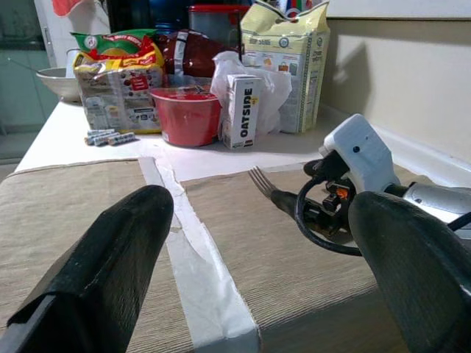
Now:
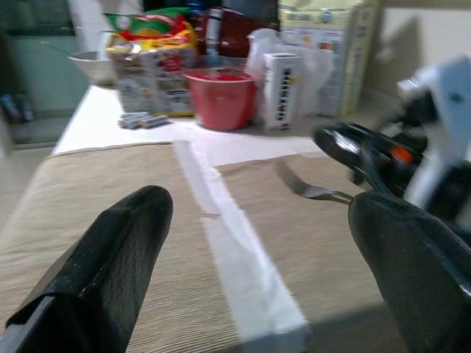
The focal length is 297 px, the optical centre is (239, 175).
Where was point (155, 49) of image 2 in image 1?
[122, 69]
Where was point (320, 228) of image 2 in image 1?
[275, 238]
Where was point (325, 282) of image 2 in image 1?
[276, 288]
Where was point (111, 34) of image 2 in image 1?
[79, 54]
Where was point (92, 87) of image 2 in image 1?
[59, 103]
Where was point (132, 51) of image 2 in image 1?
[99, 70]
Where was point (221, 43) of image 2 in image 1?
[188, 63]
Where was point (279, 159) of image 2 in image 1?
[241, 174]
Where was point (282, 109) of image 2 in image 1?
[245, 126]
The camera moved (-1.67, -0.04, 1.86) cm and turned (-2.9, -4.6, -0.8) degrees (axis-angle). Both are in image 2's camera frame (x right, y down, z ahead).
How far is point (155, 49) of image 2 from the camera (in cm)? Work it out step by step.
Same point in image 1: (122, 69)
Lens distortion: small
Corrected for the turn = (122, 69) rotated by (2.9, 4.6, 0.8) degrees = (148, 53)
Parallax in x = 148 − 155 = -7 px, too small to triangulate
Depth by eye ≈ 48.5 cm
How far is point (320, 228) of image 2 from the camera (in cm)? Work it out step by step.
Same point in image 1: (275, 238)
Lens distortion: small
Corrected for the turn = (275, 238) rotated by (2.9, 4.6, 0.8) degrees = (298, 224)
Parallax in x = 298 − 320 = -22 px
Pixels from centre = 298 − 239 = 59 px
Depth = (focal length × move right − pixels from centre × move ahead) ÷ parallax = (297 × (-1.67) − 59 × 1.86) ÷ (-22) = (-495.99 − 109.74) ÷ (-22) = -605.73 ÷ (-22) = 27.5 cm
